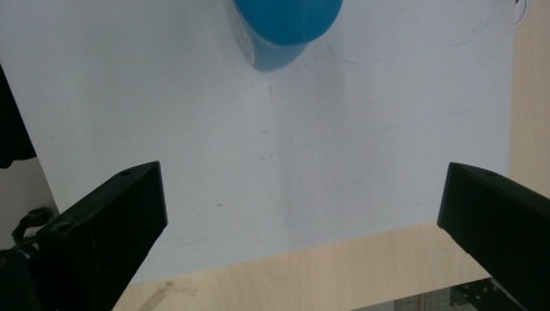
Which is the far one, the point at (314, 261) or the point at (175, 147)?
The point at (314, 261) is further.
What distance is there between the point at (278, 217) and the point at (39, 139)?
That's roughly 25.1 cm.
Distance from the point at (252, 82) to the point at (497, 35)?
About 26.2 cm, straight-line.
Can you tell how far the point at (497, 35) is from the camera?
Around 29.4 cm.
